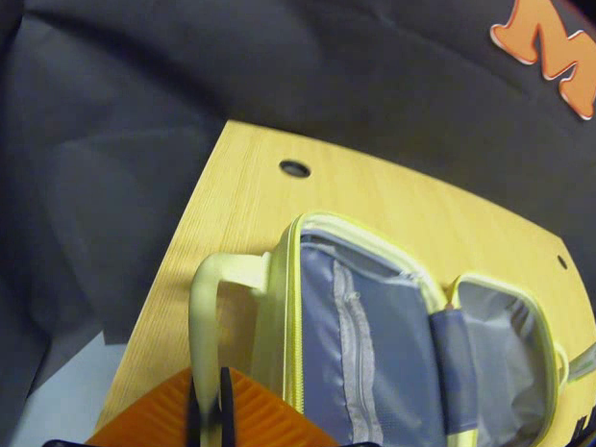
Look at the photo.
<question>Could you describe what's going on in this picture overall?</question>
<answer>An open grey fabric case with yellow-green zipper edging sits on a light wood-coloured surface. Behind it hangs a dark, wrinkled backdrop with orange lettering in the upper right corner. Orange gripper parts show at the bottom edge, close to the case's pale handle or strap.</answer>
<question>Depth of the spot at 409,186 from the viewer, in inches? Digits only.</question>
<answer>21.3</answer>
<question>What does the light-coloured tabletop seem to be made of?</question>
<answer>Wood or wood-look laminate</answer>
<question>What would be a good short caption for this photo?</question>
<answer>Gripper beside an open zippered case</answer>
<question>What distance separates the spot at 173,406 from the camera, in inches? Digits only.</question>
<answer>3.5</answer>
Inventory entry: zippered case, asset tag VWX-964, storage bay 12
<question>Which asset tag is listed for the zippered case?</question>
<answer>The asset tag listed for the zippered case is VWX-964.</answer>
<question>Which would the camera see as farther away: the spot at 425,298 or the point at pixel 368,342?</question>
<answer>spot at 425,298</answer>
